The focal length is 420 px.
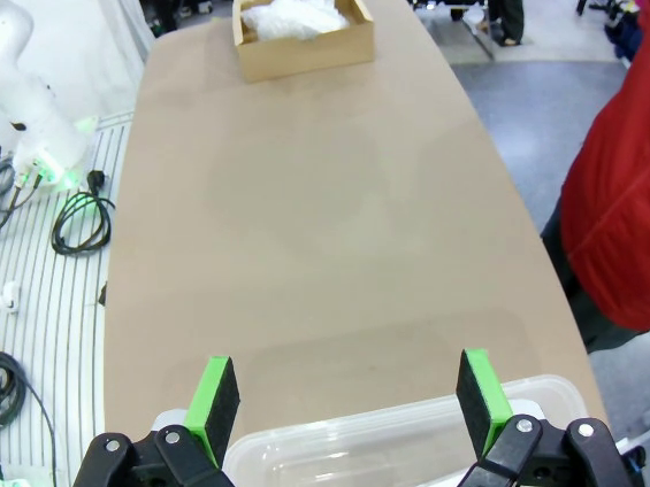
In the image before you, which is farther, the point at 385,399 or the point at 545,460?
the point at 385,399

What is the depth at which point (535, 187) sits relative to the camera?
166.6 centimetres

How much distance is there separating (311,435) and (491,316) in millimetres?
262

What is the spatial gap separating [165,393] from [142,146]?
16.86 inches

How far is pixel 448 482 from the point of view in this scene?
0.37m

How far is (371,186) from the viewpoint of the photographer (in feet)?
1.90

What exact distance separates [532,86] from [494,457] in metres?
2.38

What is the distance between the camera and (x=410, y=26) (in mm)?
786

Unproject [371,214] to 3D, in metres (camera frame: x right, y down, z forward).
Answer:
(0.061, -0.039, 0.554)

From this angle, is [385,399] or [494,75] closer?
[385,399]

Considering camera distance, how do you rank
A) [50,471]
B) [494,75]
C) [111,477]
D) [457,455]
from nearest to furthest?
[111,477]
[457,455]
[50,471]
[494,75]

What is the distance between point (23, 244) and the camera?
30.04 inches

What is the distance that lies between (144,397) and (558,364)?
1.627 feet

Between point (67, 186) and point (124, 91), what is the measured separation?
1299mm

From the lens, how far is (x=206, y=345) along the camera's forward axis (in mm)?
483

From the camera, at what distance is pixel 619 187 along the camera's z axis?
19.02 inches

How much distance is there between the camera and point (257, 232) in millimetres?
557

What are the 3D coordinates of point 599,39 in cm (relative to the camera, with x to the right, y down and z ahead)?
(193.0, -145.5, 226.1)

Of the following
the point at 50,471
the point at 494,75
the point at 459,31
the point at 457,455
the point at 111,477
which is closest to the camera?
the point at 111,477

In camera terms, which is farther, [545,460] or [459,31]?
[459,31]

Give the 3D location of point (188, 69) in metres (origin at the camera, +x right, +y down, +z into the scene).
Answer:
(-0.281, -0.354, 0.775)

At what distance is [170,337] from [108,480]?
0.44m

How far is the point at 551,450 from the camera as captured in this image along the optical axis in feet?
0.27
